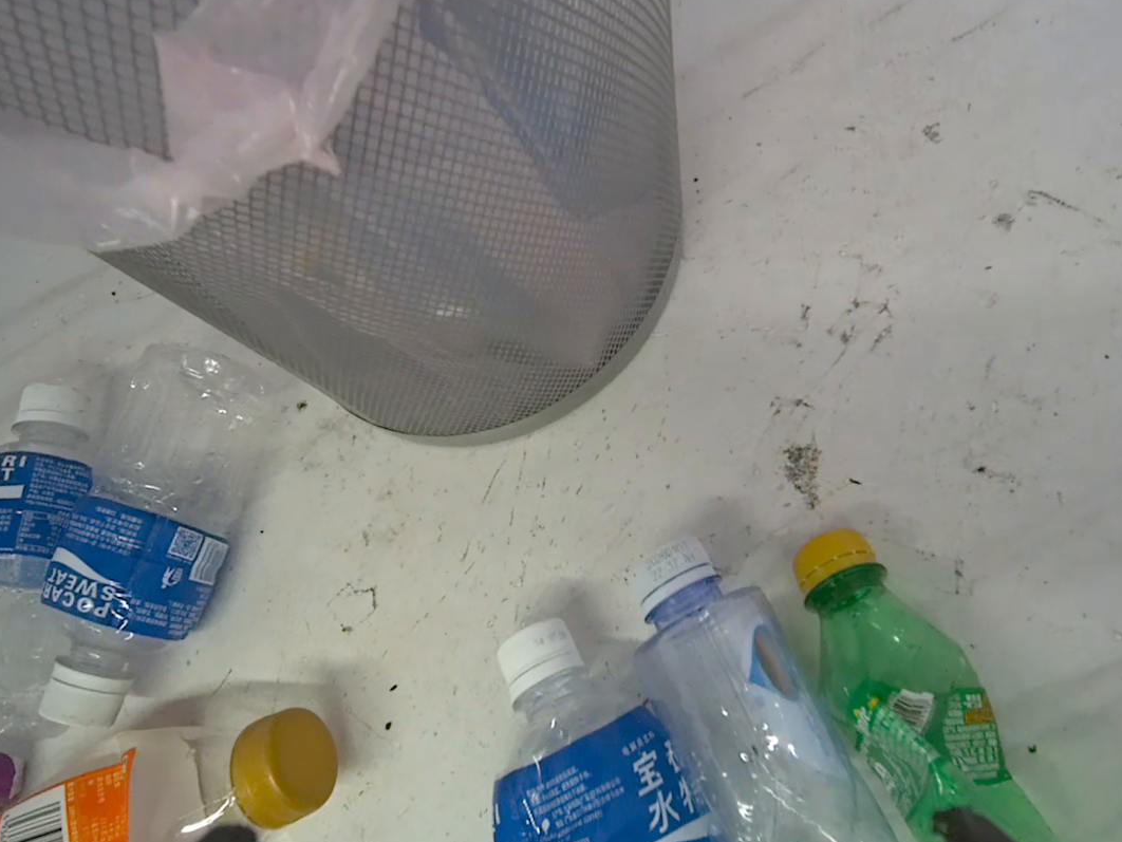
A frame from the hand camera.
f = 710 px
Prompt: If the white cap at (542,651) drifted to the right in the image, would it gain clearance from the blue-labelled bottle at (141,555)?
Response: yes

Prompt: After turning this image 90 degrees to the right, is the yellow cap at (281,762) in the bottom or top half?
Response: top

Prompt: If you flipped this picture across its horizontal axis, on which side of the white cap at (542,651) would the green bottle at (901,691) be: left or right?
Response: right

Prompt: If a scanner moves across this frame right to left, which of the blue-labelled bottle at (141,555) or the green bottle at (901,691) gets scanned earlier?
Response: the green bottle

